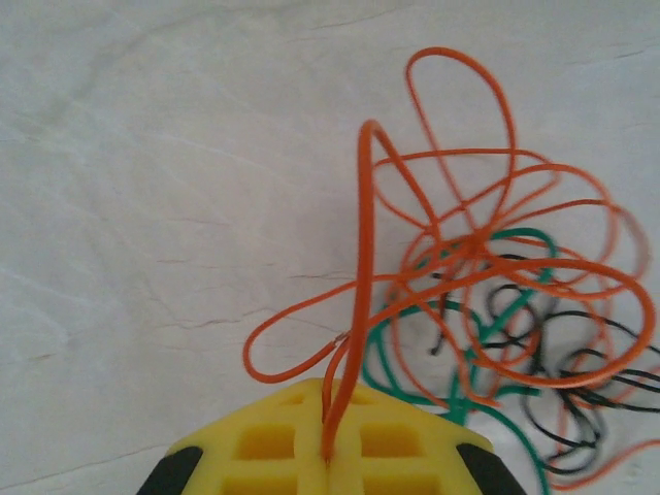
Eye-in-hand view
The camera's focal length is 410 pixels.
what is distance of pixel 259,451 to the camera
Options: 5.0 inches | 2.8 inches
Answer: 2.8 inches
distance from camera to pixel 169,219?
Options: 1.7 inches | 3.3 inches | 6.3 inches
Answer: 6.3 inches
From where the camera is, is pixel 380,420 the more distant one compared to pixel 602,174?
Options: Yes | No
Answer: No
Depth to pixel 436,222, please.
Options: 6.3 inches | 14.3 inches | 9.5 inches | 4.2 inches
Answer: 6.3 inches
From this vantage point, how far off is pixel 485,415?
Options: 6.4 inches | 0.8 inches | 1.6 inches | 3.2 inches
Answer: 6.4 inches
